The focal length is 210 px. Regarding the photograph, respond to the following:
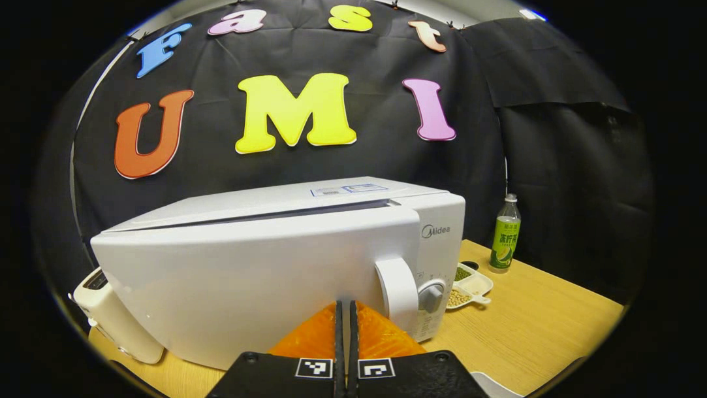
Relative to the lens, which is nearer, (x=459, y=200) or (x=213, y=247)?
(x=213, y=247)

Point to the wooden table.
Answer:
[525,322]

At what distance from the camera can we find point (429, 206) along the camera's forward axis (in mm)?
158

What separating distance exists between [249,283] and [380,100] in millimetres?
674

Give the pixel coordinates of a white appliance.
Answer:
[117,318]

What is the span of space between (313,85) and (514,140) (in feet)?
2.628

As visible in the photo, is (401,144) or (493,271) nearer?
(493,271)

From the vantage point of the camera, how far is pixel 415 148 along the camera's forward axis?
649mm

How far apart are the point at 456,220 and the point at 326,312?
0.136 m

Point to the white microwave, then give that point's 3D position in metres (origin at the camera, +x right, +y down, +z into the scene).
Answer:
[277, 263], at (-0.048, 0.046, 0.120)

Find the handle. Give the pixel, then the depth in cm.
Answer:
(396,293), 11.9 cm

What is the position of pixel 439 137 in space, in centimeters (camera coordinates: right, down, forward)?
(30.0, -25.0, 66.7)

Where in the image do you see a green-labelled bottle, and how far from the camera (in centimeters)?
(506,234), 35.1 centimeters

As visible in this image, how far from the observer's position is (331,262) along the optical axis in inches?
5.05

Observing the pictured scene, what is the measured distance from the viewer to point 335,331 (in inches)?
3.68

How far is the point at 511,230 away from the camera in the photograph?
0.344 m

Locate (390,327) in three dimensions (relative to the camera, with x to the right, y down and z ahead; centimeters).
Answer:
(2.1, 8.1, 9.6)

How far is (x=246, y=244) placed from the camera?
4.47 inches

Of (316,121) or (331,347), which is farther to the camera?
(316,121)

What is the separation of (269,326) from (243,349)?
0.056 m

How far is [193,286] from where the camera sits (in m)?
0.107

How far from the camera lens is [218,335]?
11.5cm
